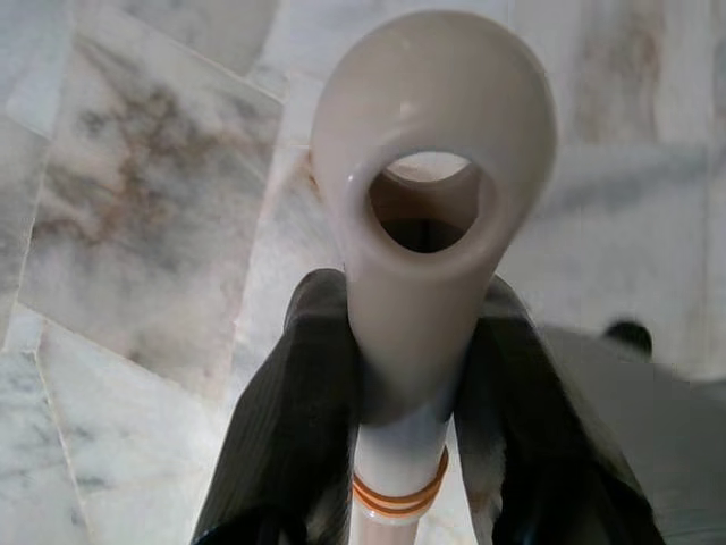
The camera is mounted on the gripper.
- point x=136, y=233 camera depth: 0.68 m
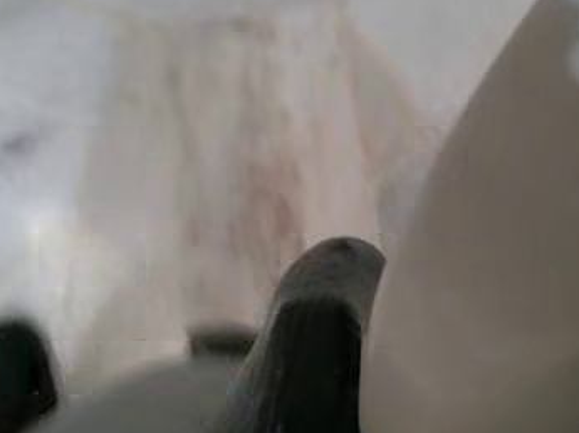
- point x=47, y=161 camera depth: 0.69 m
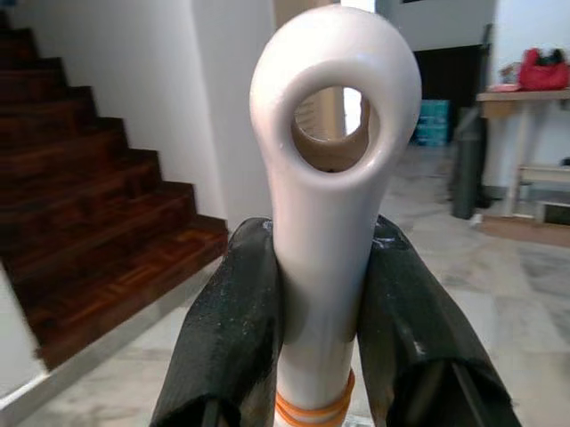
- point x=313, y=245 camera depth: 0.07 m
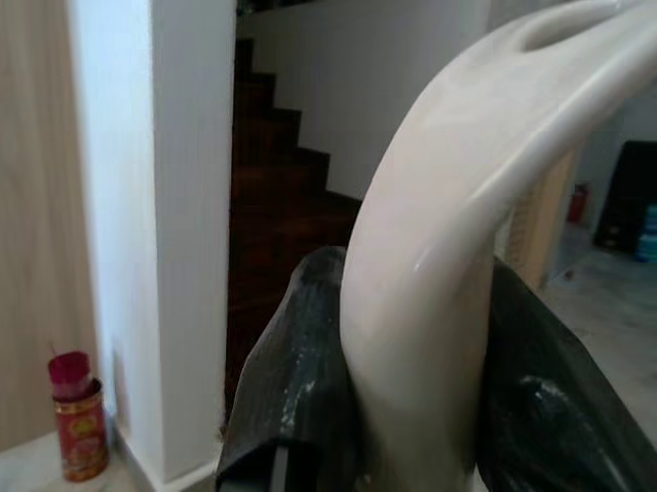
- point x=161, y=295 camera depth: 0.79 m
